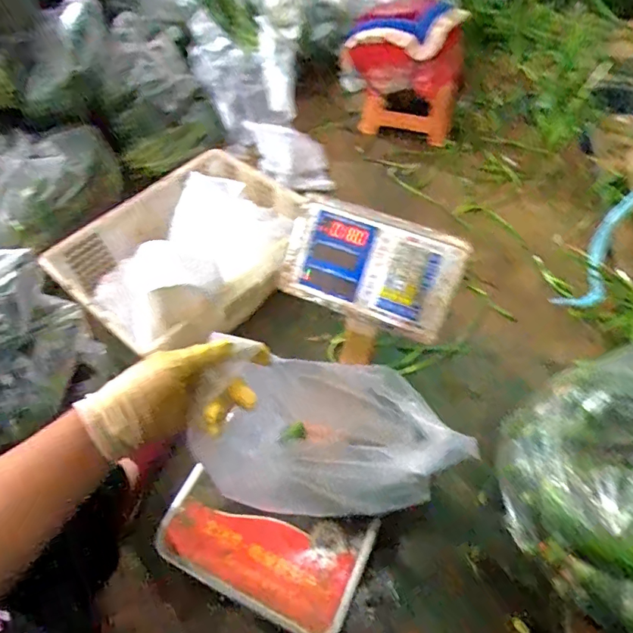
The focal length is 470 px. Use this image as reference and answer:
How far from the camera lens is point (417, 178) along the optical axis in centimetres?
135.5

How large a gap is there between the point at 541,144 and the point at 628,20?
2.184 ft

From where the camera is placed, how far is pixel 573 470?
1.859ft

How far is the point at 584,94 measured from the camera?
4.236 ft

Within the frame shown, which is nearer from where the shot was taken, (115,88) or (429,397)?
(429,397)

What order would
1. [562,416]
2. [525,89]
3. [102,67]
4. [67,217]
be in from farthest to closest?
[525,89], [67,217], [102,67], [562,416]

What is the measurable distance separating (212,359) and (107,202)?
0.997 m

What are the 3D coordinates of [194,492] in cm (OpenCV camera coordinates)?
(-18.8, 27.2, 72.4)

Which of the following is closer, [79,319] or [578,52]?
[79,319]

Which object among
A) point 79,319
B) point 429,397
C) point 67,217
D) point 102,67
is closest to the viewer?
point 79,319

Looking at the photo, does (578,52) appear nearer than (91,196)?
No

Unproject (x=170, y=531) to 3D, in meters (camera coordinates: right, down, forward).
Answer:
(-0.218, 0.322, 0.703)

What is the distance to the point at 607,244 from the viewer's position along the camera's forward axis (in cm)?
86.3

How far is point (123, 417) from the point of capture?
400mm

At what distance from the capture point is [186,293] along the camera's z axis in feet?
2.780

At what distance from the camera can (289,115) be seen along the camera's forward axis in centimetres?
151.8

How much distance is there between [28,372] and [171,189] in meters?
0.512

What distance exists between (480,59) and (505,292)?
1.172 metres

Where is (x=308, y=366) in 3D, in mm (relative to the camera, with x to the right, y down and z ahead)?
(-9, 59, 556)

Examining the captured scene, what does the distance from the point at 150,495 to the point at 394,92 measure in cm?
129.6

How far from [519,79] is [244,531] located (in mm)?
1748

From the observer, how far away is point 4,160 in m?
0.989

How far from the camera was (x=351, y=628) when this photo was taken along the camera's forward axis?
2.373ft
